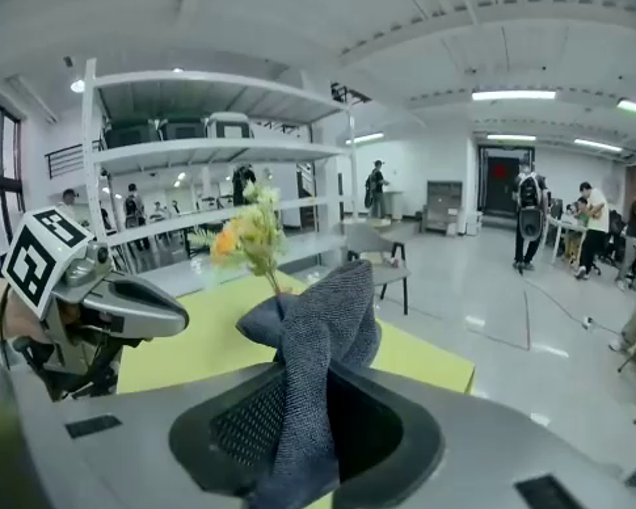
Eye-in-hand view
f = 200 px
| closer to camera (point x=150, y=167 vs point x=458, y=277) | point x=150, y=167 |
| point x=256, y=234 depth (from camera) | 0.33 m |
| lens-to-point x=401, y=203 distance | 5.06 m |
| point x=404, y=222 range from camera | 4.76 m |
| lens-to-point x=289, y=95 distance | 1.30 m |
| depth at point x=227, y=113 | 1.12 m |
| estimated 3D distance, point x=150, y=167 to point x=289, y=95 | 1.16 m |
